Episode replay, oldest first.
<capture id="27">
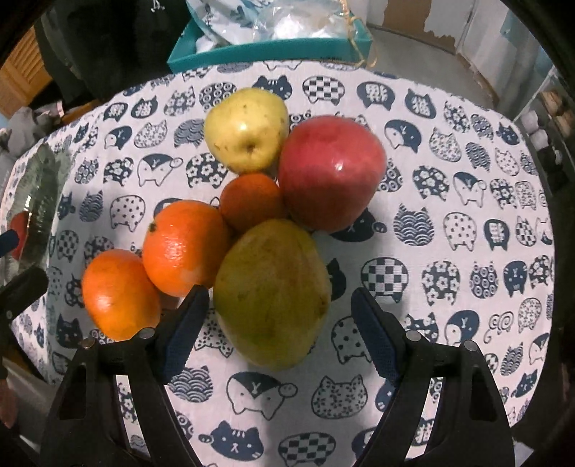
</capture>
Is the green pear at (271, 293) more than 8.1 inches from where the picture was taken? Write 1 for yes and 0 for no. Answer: 0
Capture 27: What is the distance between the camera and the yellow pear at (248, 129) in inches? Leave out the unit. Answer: 4.8
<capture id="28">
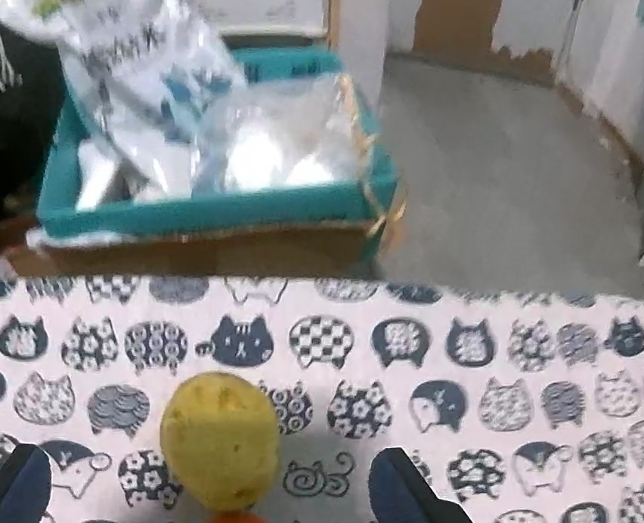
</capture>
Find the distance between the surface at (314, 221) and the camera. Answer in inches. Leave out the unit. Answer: 17.8
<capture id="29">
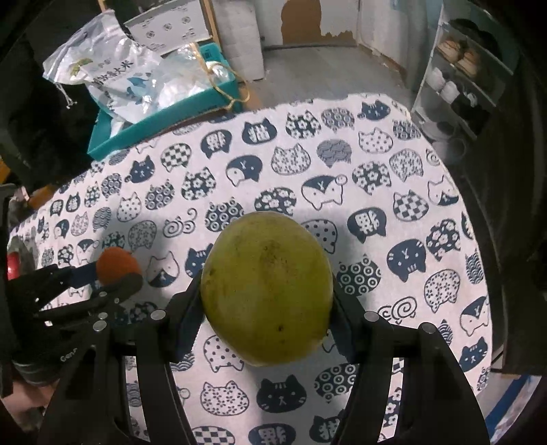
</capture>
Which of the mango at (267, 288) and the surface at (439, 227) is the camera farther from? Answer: surface at (439, 227)
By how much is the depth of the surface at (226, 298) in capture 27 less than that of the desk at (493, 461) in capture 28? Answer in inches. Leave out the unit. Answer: 6.9
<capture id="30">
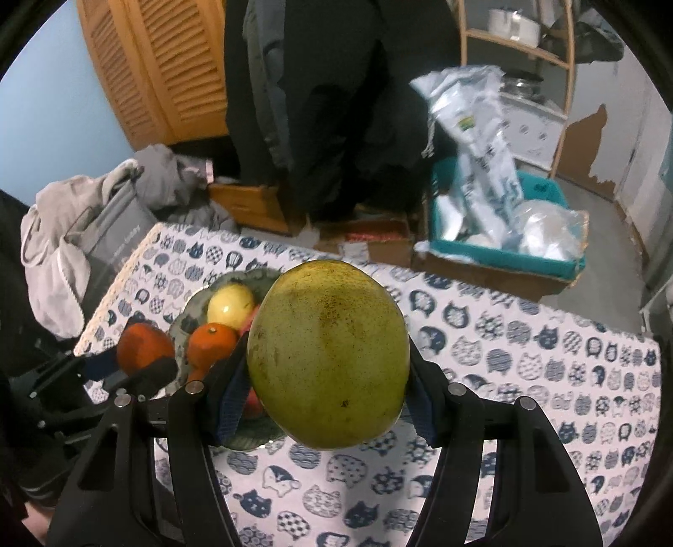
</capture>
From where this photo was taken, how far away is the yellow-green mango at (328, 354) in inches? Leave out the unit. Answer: 2.9
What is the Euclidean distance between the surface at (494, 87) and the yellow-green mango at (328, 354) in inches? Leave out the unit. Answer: 22.4
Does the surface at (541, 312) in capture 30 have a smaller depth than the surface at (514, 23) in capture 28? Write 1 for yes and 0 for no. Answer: 1
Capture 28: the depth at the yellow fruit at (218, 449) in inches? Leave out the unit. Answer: 7.9
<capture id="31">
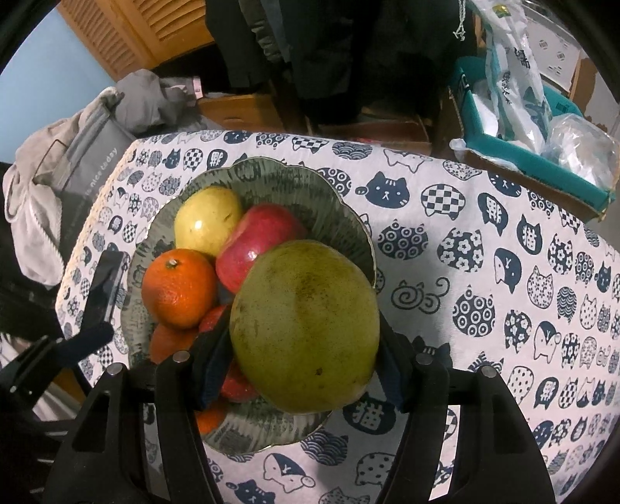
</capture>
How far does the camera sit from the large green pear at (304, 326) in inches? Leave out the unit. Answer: 2.9
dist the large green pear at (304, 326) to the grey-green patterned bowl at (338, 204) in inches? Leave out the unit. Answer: 4.5
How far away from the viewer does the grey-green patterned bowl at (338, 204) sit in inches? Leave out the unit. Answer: 6.6
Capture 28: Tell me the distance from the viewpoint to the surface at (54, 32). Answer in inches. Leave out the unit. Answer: 13.5
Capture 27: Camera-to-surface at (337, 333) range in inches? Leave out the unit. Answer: 5.5
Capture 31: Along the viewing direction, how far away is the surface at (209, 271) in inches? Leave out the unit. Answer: 6.6
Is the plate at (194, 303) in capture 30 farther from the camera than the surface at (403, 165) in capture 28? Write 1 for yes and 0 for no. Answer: 0
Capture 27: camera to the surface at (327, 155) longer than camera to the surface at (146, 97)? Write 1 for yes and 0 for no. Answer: 0
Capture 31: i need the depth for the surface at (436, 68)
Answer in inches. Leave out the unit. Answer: 11.0
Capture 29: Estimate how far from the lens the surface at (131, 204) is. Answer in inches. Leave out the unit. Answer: 8.9
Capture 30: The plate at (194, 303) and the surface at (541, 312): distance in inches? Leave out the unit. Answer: 19.8
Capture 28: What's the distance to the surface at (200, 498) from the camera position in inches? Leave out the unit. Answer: 7.9
